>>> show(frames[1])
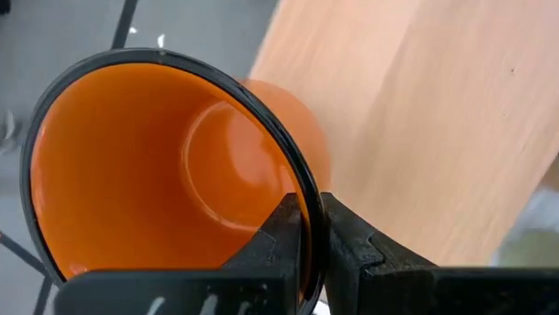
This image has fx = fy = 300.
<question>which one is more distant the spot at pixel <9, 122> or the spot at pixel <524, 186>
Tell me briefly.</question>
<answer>My answer is the spot at pixel <9, 122>.</answer>
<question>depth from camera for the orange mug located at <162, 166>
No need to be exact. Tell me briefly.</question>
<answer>15 cm.</answer>
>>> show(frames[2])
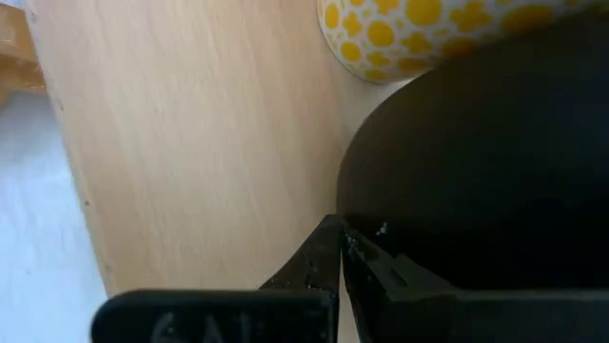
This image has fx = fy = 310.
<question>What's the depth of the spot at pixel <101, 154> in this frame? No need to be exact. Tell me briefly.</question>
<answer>That's 10 cm.</answer>
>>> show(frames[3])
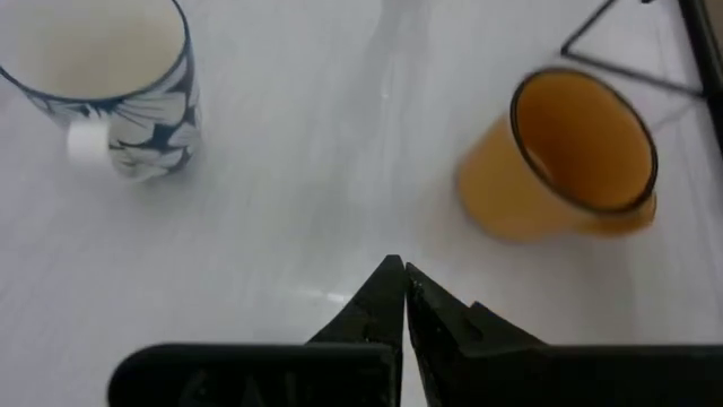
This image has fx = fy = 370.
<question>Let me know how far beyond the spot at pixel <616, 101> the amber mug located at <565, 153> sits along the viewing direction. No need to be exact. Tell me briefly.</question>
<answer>The amber mug located at <565, 153> is 5 cm farther back.</answer>
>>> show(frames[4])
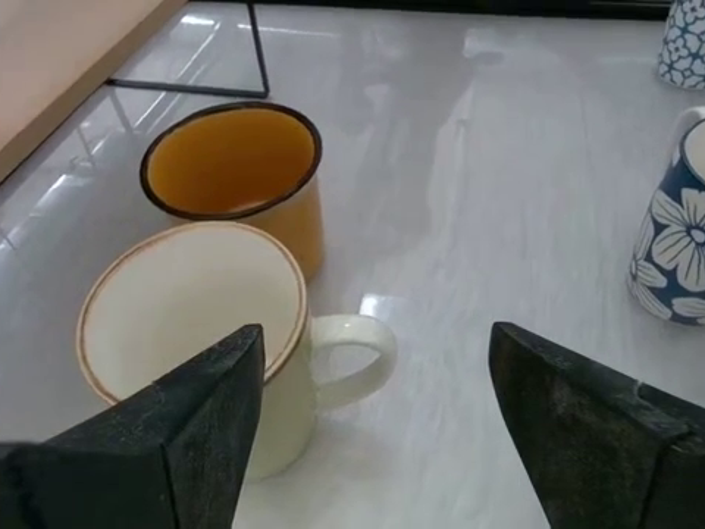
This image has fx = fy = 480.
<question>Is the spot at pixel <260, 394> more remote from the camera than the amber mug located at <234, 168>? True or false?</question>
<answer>false</answer>
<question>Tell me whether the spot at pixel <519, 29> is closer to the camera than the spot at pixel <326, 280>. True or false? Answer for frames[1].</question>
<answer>false</answer>
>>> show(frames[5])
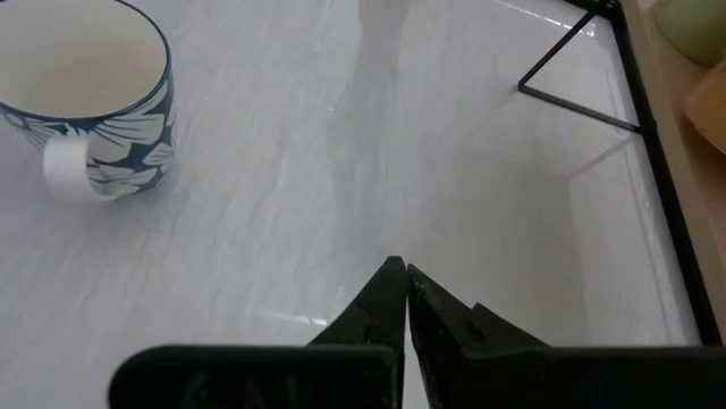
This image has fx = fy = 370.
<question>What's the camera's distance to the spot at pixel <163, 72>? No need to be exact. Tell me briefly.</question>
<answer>Its depth is about 20 cm.</answer>
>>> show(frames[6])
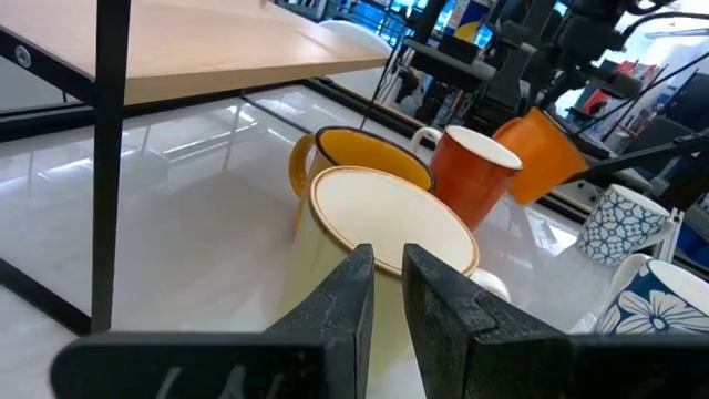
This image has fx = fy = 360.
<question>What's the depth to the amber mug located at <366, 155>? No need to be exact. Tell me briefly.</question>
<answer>Estimated at 36 cm.</answer>
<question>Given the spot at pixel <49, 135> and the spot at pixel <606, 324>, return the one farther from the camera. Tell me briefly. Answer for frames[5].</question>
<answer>The spot at pixel <606, 324> is deeper.</answer>
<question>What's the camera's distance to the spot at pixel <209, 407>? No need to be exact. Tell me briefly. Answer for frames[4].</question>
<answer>I'd estimate 7 cm.</answer>
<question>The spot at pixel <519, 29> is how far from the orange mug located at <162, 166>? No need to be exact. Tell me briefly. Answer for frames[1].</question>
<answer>I get 21 cm.</answer>
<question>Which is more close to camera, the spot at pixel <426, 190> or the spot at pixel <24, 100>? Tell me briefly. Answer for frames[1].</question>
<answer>The spot at pixel <426, 190>.</answer>
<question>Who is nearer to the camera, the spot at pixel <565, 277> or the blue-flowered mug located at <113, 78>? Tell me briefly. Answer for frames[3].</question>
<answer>The blue-flowered mug located at <113, 78>.</answer>
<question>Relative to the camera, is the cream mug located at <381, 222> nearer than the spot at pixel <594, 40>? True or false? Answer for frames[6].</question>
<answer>true</answer>
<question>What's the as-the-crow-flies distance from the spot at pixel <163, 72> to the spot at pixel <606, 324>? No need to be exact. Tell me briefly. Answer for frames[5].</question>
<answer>About 42 cm.</answer>
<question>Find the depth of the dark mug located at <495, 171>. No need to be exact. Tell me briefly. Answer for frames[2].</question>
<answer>7 cm, roughly.</answer>
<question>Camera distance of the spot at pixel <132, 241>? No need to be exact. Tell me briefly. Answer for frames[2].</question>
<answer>Around 10 cm.</answer>
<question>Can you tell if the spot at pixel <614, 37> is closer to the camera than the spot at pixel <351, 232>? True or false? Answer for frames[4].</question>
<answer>false</answer>
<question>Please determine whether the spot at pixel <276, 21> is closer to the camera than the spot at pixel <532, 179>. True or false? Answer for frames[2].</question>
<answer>false</answer>
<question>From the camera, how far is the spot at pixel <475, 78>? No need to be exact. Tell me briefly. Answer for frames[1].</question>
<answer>Maybe 17 cm.</answer>
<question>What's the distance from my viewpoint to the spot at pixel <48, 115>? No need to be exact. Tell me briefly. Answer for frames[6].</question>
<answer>Roughly 33 cm.</answer>
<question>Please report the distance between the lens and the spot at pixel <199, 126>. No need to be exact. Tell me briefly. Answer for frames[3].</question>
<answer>Estimated at 25 cm.</answer>
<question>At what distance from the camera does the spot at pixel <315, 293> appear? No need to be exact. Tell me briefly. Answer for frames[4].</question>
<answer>About 35 cm from the camera.</answer>
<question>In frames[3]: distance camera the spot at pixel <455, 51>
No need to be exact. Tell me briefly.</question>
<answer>38 cm.</answer>
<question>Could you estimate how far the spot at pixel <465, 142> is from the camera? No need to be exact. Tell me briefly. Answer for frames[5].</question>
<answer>Estimated at 39 cm.</answer>
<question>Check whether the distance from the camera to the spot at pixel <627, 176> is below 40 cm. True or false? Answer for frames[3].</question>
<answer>true</answer>
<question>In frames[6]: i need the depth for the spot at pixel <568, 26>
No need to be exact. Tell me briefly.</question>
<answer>The camera is 41 cm from the spot at pixel <568, 26>.</answer>
